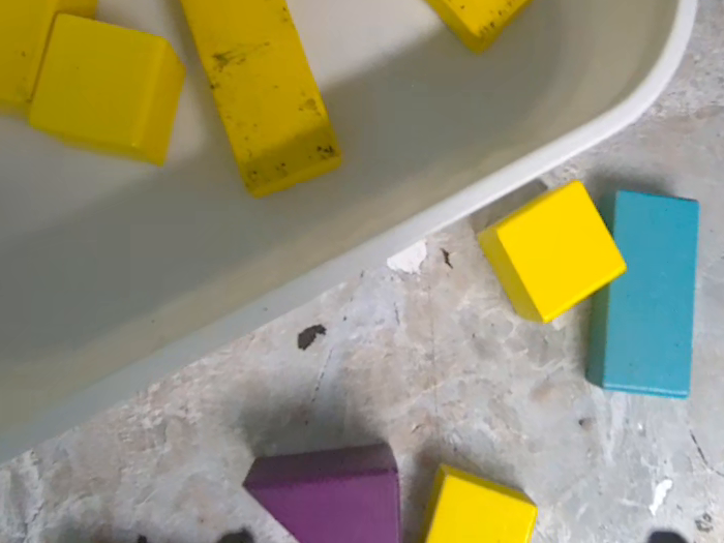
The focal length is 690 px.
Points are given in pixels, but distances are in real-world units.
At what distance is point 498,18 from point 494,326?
0.307 feet

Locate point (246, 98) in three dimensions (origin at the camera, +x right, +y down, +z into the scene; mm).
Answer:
(-33, -49, 210)

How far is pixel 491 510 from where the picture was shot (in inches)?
8.43

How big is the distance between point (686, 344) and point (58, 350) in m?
0.190

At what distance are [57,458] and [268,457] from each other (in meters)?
0.061

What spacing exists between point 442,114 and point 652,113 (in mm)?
76

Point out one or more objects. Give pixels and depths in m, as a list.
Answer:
- yellow cube (551, 250): 0.200 m
- purple wedge (344, 519): 0.198 m
- blue bar (644, 292): 0.215 m

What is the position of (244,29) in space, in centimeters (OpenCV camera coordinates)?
(-3.5, -6.9, 20.9)

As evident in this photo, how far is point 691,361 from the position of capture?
216 millimetres

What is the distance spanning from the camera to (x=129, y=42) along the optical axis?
0.634ft

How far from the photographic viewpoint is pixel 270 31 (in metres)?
0.209

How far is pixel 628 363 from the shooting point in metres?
0.215

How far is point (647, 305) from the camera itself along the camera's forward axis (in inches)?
8.47

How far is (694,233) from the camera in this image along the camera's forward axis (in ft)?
0.709

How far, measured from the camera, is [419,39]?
0.738 ft
